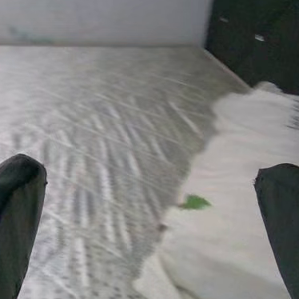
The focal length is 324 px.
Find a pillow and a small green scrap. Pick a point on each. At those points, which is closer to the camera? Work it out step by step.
Pillow: pixel (271, 211), depth ≈ 9.7 cm
Small green scrap: pixel (194, 202), depth ≈ 50.1 cm
Comparison: 9.7 < 50.1
Closer to the camera: pillow
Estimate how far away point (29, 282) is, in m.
0.491
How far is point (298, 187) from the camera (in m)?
0.082
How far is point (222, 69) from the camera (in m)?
1.258
